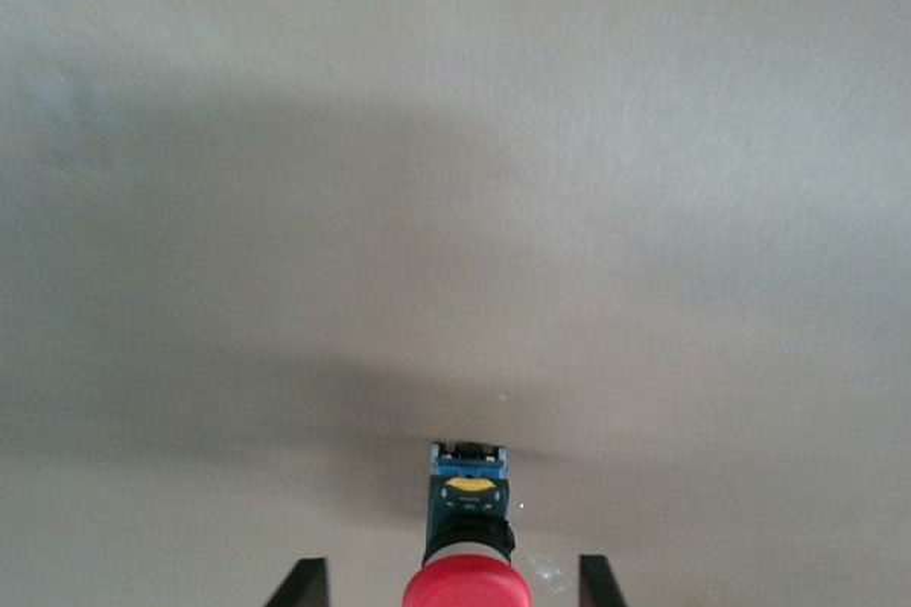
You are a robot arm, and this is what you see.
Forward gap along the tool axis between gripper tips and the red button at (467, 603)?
0.5 cm
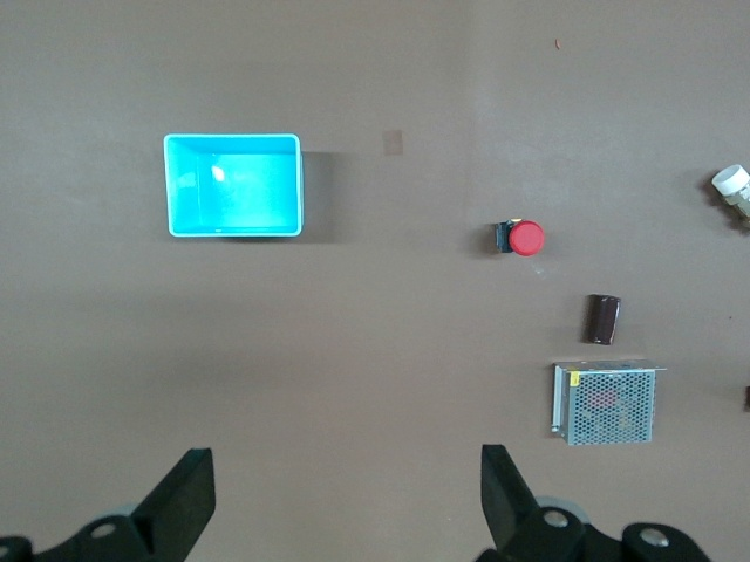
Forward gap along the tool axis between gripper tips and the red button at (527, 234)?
34.0 cm
